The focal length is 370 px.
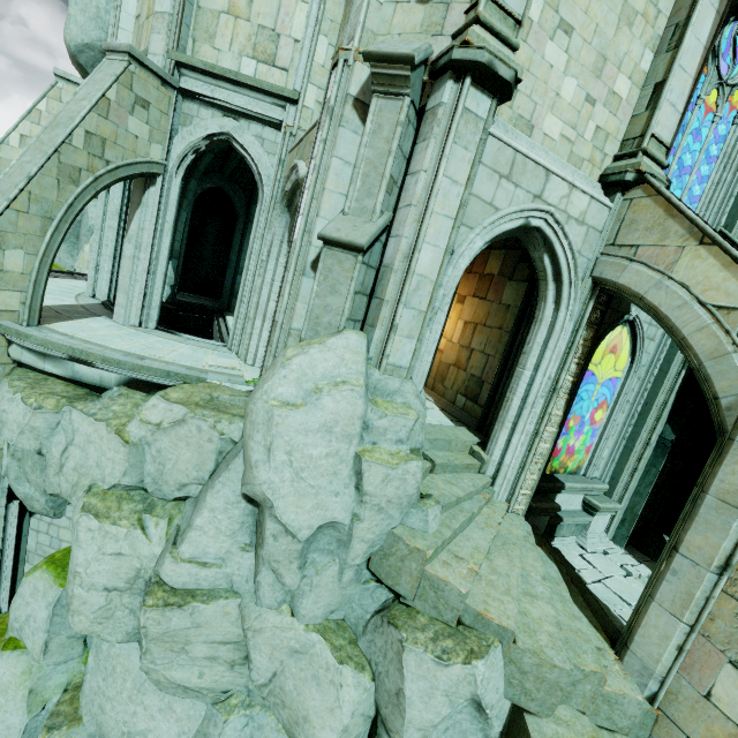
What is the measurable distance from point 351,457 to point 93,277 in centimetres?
1259

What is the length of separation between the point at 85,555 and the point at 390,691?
17.9 ft

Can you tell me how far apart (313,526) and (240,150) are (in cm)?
999

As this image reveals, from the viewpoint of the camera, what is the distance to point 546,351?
302 inches

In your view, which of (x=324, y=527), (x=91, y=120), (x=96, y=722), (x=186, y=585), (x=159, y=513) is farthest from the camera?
(x=91, y=120)

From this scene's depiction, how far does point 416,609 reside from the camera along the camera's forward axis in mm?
5570

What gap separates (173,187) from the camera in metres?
10.2

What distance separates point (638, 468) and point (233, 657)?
1061 cm

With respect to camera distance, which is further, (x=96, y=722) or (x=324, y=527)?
(x=96, y=722)

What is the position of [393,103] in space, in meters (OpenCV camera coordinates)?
(0.38, -4.02, 5.58)

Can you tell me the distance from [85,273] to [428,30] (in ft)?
59.4

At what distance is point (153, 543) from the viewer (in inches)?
257

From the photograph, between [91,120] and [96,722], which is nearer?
[96,722]

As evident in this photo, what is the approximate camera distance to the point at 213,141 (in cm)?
1006

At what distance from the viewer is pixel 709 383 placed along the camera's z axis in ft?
18.1

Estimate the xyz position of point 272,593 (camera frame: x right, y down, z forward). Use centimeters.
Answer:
(-147, 342, 562)

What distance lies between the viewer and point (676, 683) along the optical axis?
5254 mm

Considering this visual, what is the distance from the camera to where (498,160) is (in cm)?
595

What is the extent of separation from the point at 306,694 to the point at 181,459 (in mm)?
4231

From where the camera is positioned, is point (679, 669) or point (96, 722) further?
point (96, 722)

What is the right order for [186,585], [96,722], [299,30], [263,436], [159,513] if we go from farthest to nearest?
[299,30] → [96,722] → [159,513] → [186,585] → [263,436]

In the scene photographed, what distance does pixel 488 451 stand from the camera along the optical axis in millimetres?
8383

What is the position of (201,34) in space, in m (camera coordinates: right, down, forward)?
(-4.28, -8.55, 9.41)
